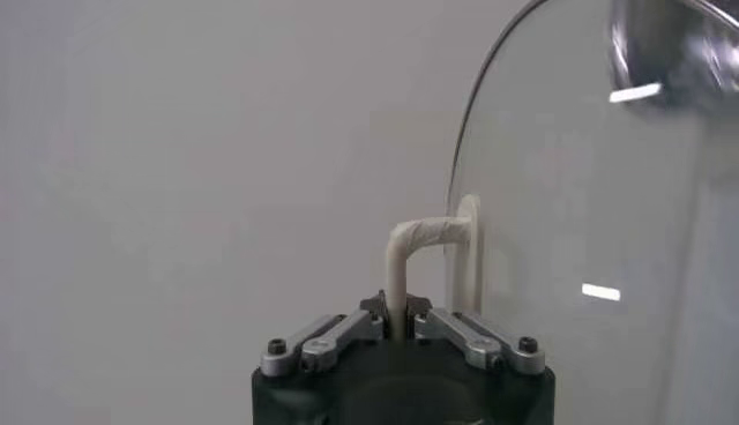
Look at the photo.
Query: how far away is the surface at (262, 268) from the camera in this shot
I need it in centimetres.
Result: Looks like 61.9 cm.
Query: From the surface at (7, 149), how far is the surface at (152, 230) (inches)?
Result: Around 12.8 in.
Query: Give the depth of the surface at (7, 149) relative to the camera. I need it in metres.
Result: That's 0.687 m.
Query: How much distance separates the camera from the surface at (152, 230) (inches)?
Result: Its depth is about 25.6 in.
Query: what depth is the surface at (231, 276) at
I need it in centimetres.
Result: 62.7 cm, roughly.
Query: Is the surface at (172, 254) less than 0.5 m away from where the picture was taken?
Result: No
